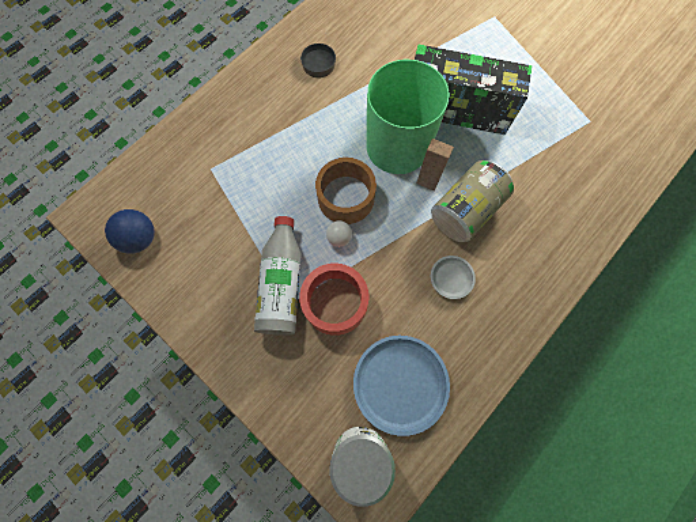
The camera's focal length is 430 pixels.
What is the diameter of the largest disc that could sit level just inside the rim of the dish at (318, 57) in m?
Roughly 0.059m
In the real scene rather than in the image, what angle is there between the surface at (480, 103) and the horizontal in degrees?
Roughly 90°
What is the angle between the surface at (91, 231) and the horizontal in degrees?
Roughly 0°
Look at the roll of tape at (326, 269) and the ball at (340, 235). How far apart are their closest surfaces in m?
Roughly 0.035m
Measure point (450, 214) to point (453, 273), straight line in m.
Roughly 0.099m
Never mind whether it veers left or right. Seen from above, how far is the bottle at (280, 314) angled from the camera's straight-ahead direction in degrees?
Roughly 3°
